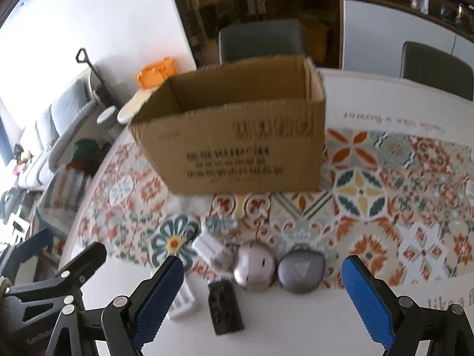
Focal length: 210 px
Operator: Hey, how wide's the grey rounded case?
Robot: 2.1 inches
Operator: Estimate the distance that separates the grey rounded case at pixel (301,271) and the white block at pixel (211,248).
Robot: 4.1 inches
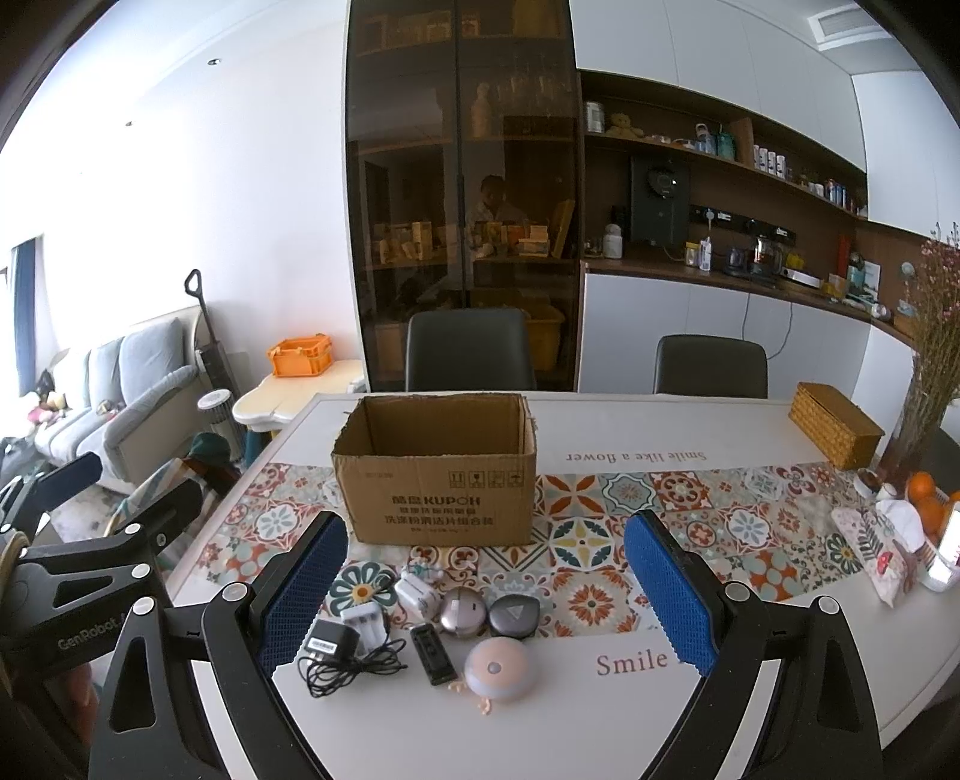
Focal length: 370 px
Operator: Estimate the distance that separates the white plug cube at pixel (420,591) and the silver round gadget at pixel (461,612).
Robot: 1.9 inches
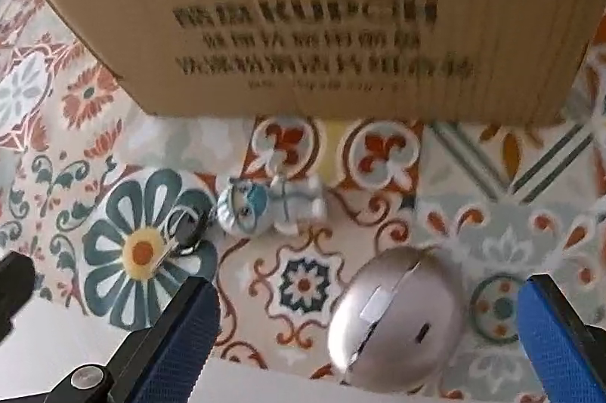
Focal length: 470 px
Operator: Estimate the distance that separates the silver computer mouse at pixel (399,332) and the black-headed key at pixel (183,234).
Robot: 4.6 inches
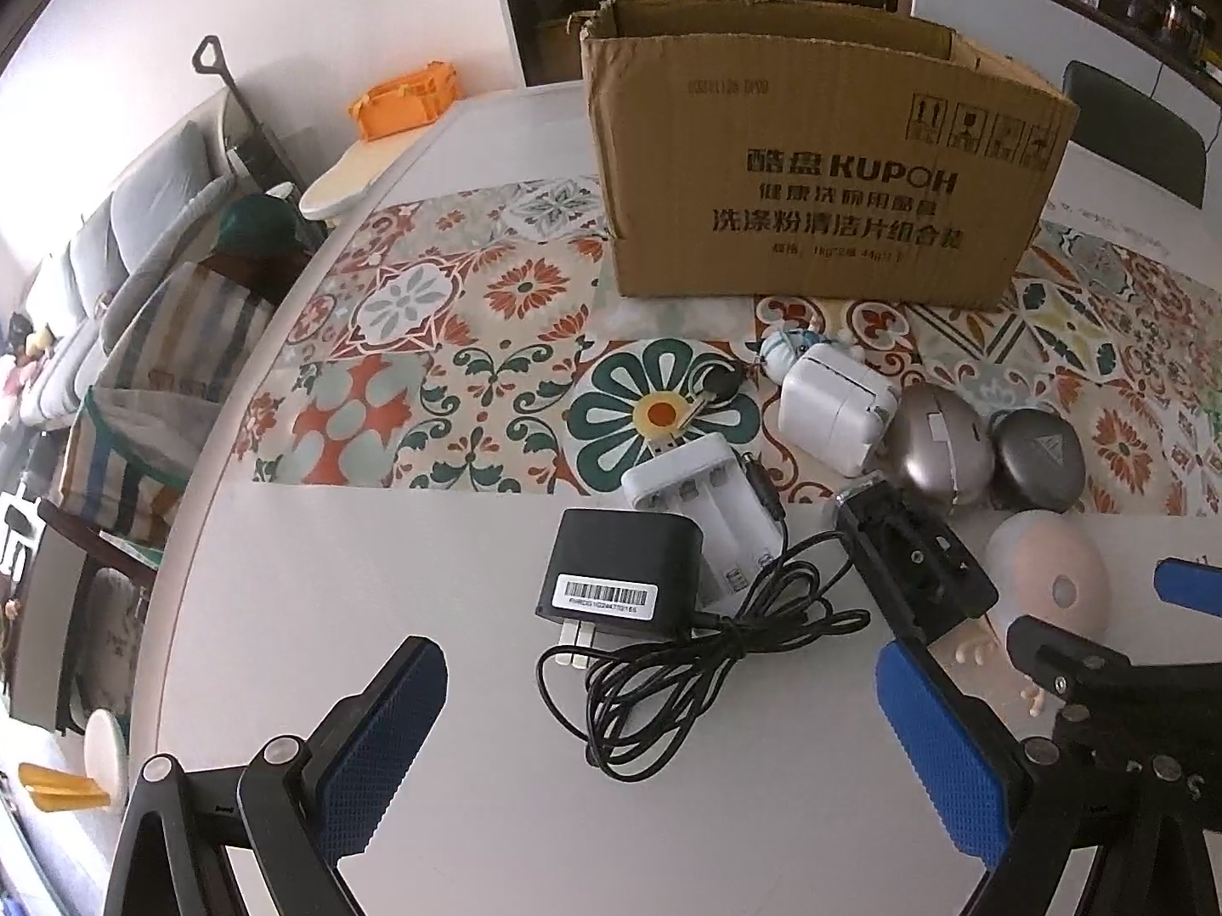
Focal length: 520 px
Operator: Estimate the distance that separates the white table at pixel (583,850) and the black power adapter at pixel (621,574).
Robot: 4.2 inches
